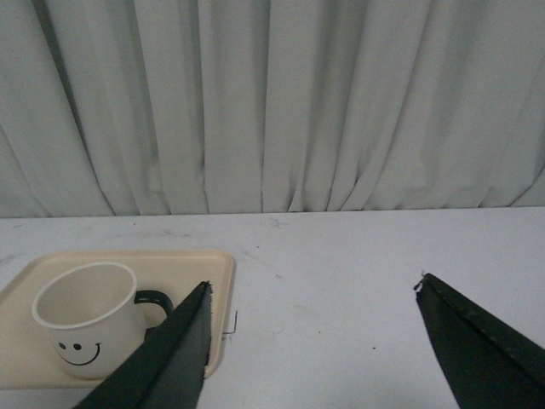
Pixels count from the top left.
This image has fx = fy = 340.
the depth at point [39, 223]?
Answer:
24 inches
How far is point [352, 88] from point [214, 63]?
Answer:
8 inches
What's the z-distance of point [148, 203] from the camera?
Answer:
24 inches
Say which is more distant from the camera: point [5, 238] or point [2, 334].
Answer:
point [5, 238]
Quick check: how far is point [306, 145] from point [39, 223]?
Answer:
20 inches
